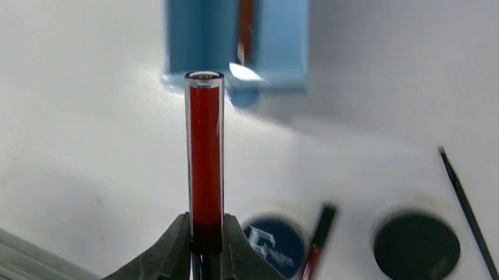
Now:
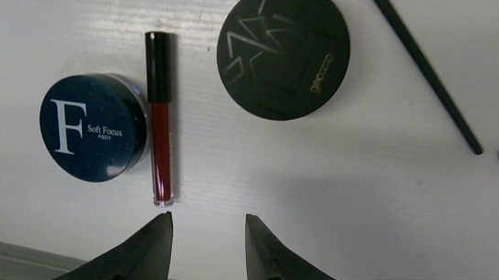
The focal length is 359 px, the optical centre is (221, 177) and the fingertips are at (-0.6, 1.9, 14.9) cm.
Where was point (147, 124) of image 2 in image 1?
[304, 255]
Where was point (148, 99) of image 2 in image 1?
[311, 242]
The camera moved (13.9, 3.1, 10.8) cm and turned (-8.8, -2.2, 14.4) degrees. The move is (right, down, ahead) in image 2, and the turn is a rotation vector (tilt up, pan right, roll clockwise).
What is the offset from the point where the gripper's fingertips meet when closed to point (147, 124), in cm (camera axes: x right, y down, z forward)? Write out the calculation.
Same point in image 1: (304, 255)
Lens distortion: small
With the camera's turn undone = (304, 255) rotated by (8.8, 2.2, -14.4) degrees = (327, 175)
Disparity in x = 327 - 147 = 180 px
Pixels from centre = 327 - 221 = 106 px
Depth = (focal length · move right - pixels from centre · move ahead) / disparity = (359 · 13.9 - 106 · 10.8) / 180 = (4990.1 - 1144.8) / 180 = 3845.3 / 180 = 21.4 cm
Right of the camera = (x - centre x) · depth / focal length = (147 - 221) · 21.4 / 359 = -4.4 cm
Down from the camera = (y - centre y) · depth / focal length = (124 - 177) · 21.4 / 359 = -3.2 cm
From the fingertips = (right, down, depth) - fingertips = (-4.4, -3.2, 21.4) - (-0.6, 1.9, 14.9) = (-3.8, -5.1, 6.5) cm
Between the fingers? no
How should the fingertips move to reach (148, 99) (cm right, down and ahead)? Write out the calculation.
Same point in image 1: (311, 242)
Lens distortion: small
With the camera's turn undone = (311, 242) rotated by (8.8, 2.2, -14.4) degrees = (331, 161)
Disparity in x = 331 - 148 = 183 px
Pixels from centre = 331 - 221 = 110 px
Depth = (focal length · move right - pixels from centre · move ahead) / disparity = (359 · 13.9 - 110 · 10.8) / 183 = (4990.1 - 1188) / 183 = 3802.1 / 183 = 20.8 cm
Right of the camera = (x - centre x) · depth / focal length = (148 - 221) · 20.8 / 359 = -4.2 cm
Down from the camera = (y - centre y) · depth / focal length = (99 - 177) · 20.8 / 359 = -4.5 cm
From the fingertips = (right, down, depth) - fingertips = (-4.2, -4.5, 20.8) - (-0.6, 1.9, 14.9) = (-3.6, -6.4, 5.9) cm
Between the fingers? no
